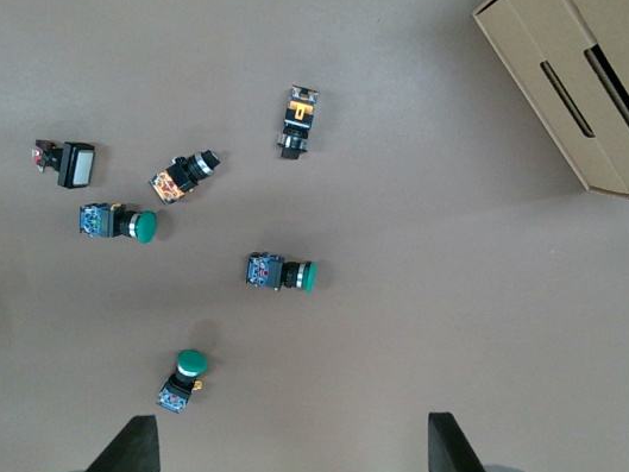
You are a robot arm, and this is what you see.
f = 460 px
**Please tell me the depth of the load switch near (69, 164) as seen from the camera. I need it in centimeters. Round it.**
Looks like 51 centimeters.

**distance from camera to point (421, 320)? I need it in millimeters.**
Maybe 573 millimeters.

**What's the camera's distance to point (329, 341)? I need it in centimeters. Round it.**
Somewhere near 58 centimeters.

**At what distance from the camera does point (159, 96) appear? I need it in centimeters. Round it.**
Point (159, 96) sits about 52 centimeters away.

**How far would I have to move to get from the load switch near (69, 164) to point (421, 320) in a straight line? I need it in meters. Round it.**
About 0.45 meters apart.

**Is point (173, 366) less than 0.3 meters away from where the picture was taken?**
no

